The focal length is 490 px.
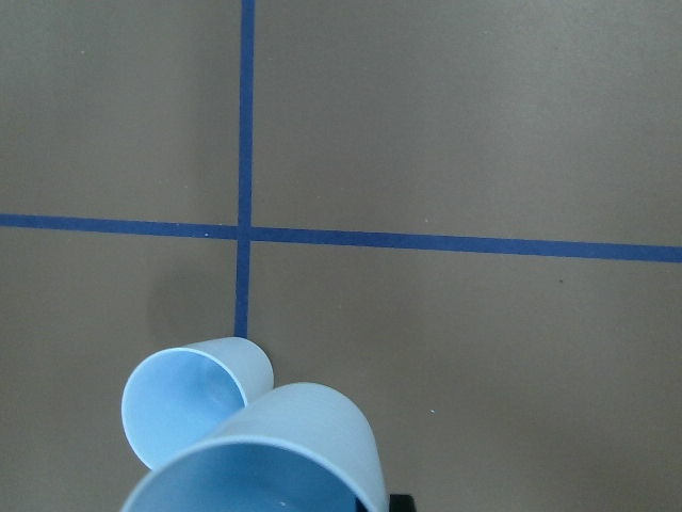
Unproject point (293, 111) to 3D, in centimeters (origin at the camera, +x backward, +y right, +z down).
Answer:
(-34.5, -3.3, -10.0)

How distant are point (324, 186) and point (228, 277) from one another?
96mm

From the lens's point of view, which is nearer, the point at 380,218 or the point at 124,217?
the point at 380,218

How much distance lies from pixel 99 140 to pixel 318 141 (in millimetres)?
169

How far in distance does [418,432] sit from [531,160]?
197mm

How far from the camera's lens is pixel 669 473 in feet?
1.023

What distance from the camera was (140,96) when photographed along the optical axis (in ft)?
1.195

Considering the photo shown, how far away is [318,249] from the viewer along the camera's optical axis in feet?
1.133

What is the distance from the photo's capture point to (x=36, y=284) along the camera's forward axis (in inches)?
15.14

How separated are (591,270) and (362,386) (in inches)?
6.68

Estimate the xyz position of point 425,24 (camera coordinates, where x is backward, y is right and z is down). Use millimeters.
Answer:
(-328, 56, -153)

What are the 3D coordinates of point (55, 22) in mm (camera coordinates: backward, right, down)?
(-375, -219, -177)

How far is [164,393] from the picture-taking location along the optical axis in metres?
0.313

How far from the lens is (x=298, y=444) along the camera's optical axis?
14.2 cm

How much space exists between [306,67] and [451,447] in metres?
0.280

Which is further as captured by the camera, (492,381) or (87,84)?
(87,84)

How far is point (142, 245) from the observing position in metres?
0.368

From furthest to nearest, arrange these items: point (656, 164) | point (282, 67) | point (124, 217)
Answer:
point (124, 217)
point (282, 67)
point (656, 164)

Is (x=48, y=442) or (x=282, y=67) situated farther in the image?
(x=48, y=442)

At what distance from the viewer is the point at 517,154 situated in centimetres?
32.1

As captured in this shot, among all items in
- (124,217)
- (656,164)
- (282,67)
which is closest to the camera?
(656,164)

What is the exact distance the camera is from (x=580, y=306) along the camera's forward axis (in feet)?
1.043

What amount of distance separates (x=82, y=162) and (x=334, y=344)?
0.235m
